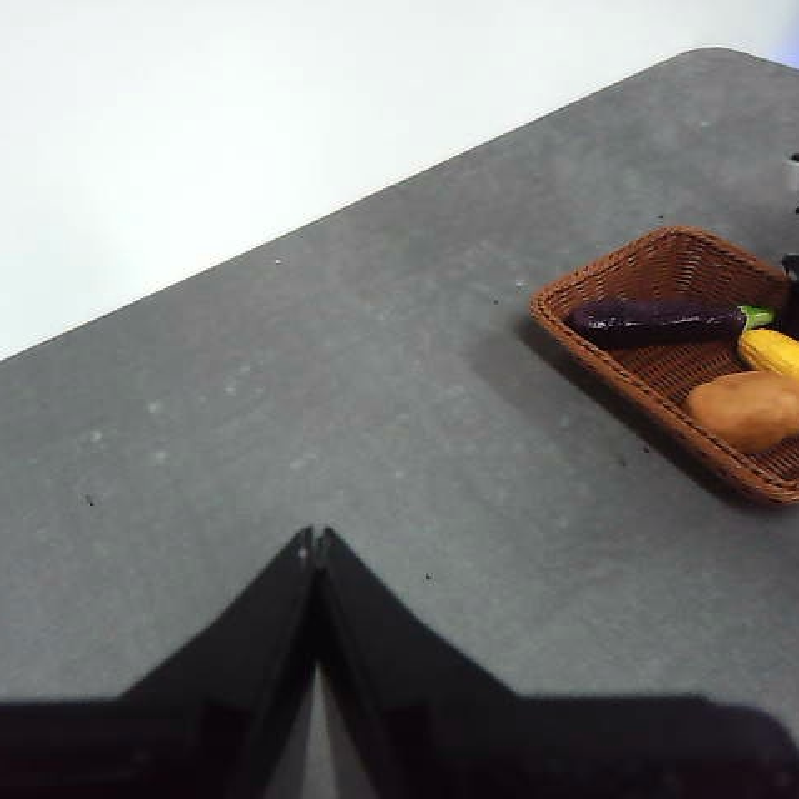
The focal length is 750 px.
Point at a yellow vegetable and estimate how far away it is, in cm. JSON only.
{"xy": [794, 365], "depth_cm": 61.4}
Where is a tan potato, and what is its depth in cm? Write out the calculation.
Position in the image: (751, 411)
Edge pixels: (736, 373), (766, 450)
Size in pixels = sqrt((766 - 736)**2 + (450 - 373)**2) = 83 px
Actual size ~ 6.2 cm
Distance from the camera = focal length * actual size / size in pixels = 750 * 6.2 / 83 = 56.0 cm
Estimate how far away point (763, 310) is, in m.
0.674
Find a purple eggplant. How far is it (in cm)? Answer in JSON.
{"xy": [653, 322], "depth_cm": 67.0}
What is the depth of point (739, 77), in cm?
101.3
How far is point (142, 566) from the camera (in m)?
0.645
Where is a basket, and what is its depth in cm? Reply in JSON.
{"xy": [661, 268], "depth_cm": 74.6}
